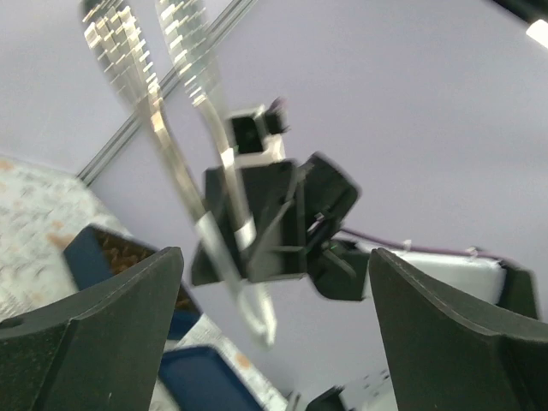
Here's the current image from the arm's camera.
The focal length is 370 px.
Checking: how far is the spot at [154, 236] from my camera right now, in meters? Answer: 0.910 meters
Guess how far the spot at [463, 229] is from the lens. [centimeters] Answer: 77.9 centimeters
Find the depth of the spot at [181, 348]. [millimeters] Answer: 602 millimeters
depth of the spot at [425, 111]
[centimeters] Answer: 82.1 centimeters
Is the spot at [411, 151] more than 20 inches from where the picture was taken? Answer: Yes
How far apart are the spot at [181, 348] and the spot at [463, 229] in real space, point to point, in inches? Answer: 24.2 inches
